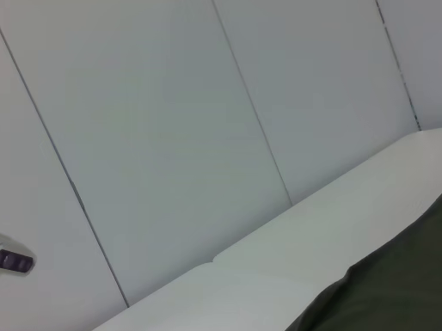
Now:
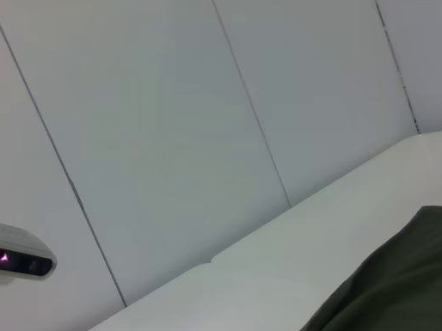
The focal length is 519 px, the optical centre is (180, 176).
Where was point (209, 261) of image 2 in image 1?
[211, 261]
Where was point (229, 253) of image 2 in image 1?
[230, 252]
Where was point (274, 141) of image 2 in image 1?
[275, 139]
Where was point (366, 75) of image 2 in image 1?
[366, 72]
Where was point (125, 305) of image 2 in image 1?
[127, 306]
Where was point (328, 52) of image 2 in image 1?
[328, 49]
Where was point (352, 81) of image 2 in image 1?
[353, 78]
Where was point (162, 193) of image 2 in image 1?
[163, 193]
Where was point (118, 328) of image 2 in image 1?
[120, 329]
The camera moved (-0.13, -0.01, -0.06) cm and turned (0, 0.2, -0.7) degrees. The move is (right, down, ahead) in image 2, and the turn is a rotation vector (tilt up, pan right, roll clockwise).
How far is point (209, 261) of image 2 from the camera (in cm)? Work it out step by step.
In image 1: (211, 261)
Lens distortion: small
With the camera's turn undone = (211, 261) rotated by (0, -0.2, 0.7) degrees = (208, 261)
Shift in x = 208 - 209 = -1 px, too small to triangulate
Depth by eye ~ 96.3 cm
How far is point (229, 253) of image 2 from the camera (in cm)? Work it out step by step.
In image 1: (230, 252)
Lens distortion: small
With the camera's turn undone = (230, 252) rotated by (0, -0.2, 0.7) degrees = (227, 253)
Shift in x = 227 - 229 = -2 px, too small to triangulate
Depth by eye ~ 93.2 cm
